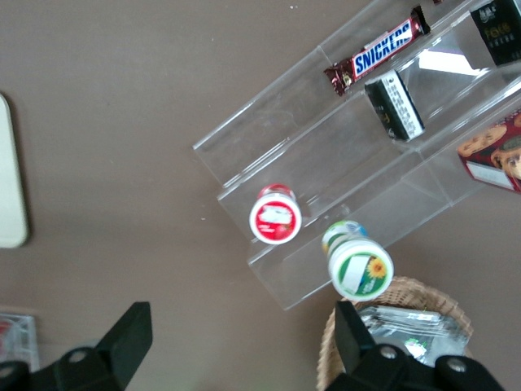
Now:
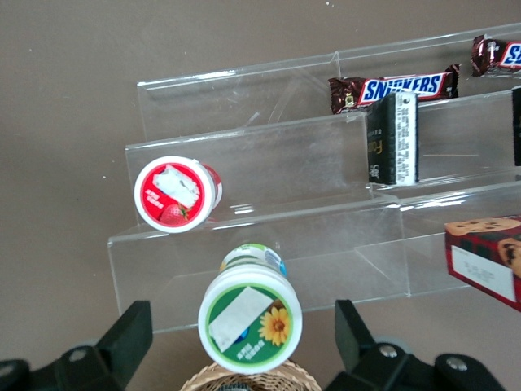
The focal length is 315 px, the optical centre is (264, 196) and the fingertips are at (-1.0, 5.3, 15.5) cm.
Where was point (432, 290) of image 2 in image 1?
[466, 194]
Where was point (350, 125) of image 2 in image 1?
[357, 103]
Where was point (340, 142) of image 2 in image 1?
[357, 120]
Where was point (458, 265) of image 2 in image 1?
[475, 174]
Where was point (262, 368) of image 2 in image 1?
[380, 292]
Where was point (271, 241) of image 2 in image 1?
[344, 213]
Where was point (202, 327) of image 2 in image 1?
[338, 287]
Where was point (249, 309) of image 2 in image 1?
[358, 267]
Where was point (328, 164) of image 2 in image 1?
[355, 139]
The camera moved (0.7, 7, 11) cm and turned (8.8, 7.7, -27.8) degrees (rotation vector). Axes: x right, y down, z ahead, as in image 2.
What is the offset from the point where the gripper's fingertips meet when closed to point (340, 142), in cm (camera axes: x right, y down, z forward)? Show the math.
In image 1: (357, 120)
Lens distortion: small
Corrected for the turn = (357, 120) rotated by (-8.8, -7.7, 27.8) degrees = (325, 209)
Parallax in y = 209 - 142 = 67 px
Pixels from centre = 209 - 196 = 13 px
Depth = (focal length * move down - pixels from centre * move ahead) / parallax = (315 * 7 - 13 * 11) / 67 = (2205 - 143) / 67 = 2062 / 67 = 30.8 cm
Right of the camera = (x - centre x) * depth / focal length = (340 - 264) * 30.8 / 315 = 7.4 cm
Down from the camera = (y - centre y) * depth / focal length = (142 - 196) * 30.8 / 315 = -5.3 cm
Offset = (right, down, depth) - fingertips = (7.4, -5.3, 30.8) - (-1.0, 5.3, 15.5) = (8.4, -10.6, 15.3) cm
If I closed now, would that point be between the fingertips? no
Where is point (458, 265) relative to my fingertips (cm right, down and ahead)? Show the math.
In image 1: (475, 174)
Lens distortion: small
Corrected for the turn = (475, 174) rotated by (-8.8, -7.7, 27.8) degrees = (400, 307)
Parallax in x = 400 - 458 = -58 px
Pixels from centre = 400 - 264 = 136 px
Depth = (focal length * move right - pixels from centre * move ahead) / parallax = (315 * 0.7 - 136 * 11) / (-58) = (220.5 - 1496) / (-58) = -1275.5 / (-58) = 22.0 cm
Right of the camera: about 13.7 cm
Down from the camera: about 4.9 cm
Offset = (right, down, depth) - fingertips = (13.7, 4.9, 22.0) - (-1.0, 5.3, 15.5) = (14.7, -0.4, 6.5) cm
If I closed now, would that point be between the fingertips? no
